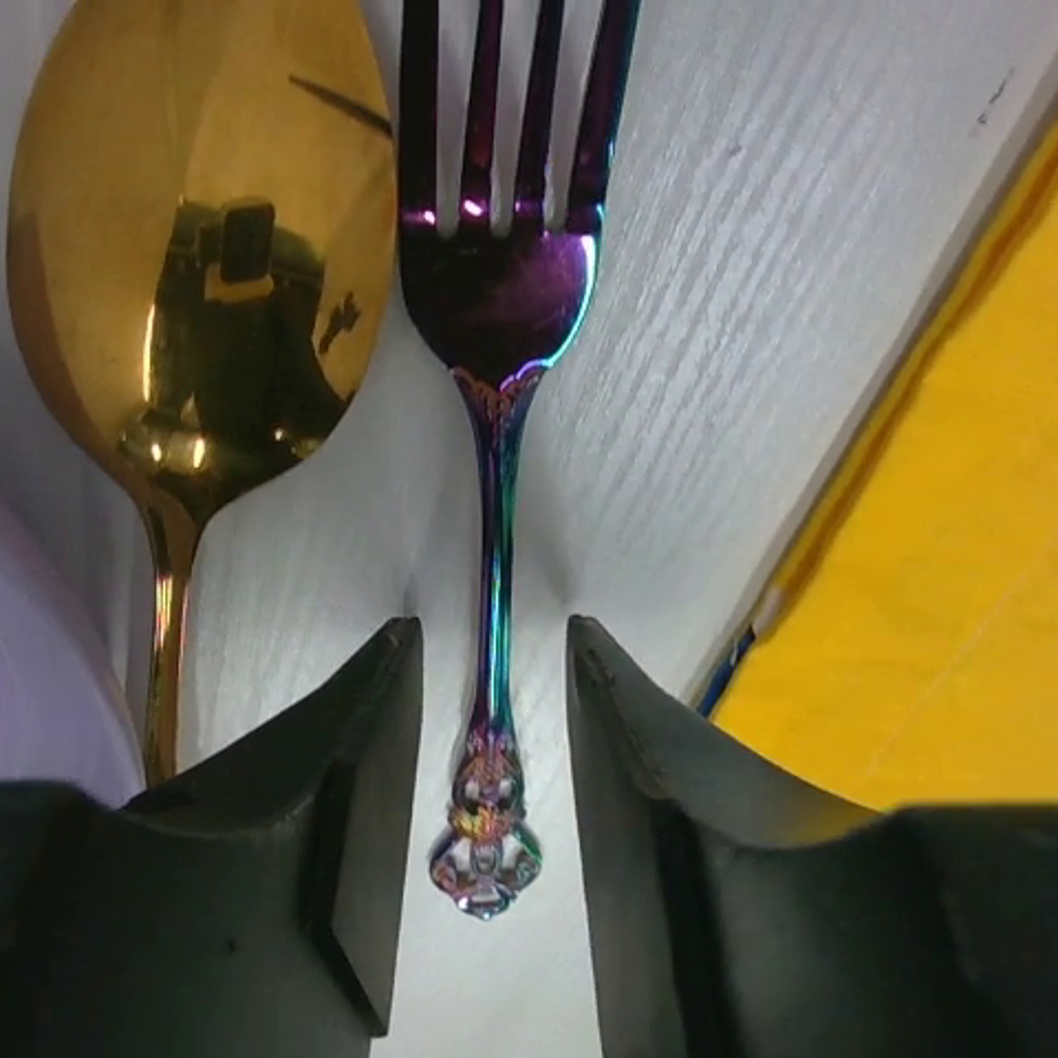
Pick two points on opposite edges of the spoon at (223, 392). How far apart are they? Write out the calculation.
Actual size ≈ 3.8 cm
Endpoints: (40, 392), (353, 392)
Apparent size = 353 − 40 = 313 px
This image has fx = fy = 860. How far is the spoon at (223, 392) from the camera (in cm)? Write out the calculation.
Depth = focal length × actual size / apparent size = 860 × 3.8 / 313 = 10.4 cm
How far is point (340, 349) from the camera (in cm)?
10.8
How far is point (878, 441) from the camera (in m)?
0.14
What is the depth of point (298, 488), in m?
0.13
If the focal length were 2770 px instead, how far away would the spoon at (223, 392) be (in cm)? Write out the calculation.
Depth = focal length × actual size / apparent size = 2770 × 3.8 / 313 = 33.6 cm
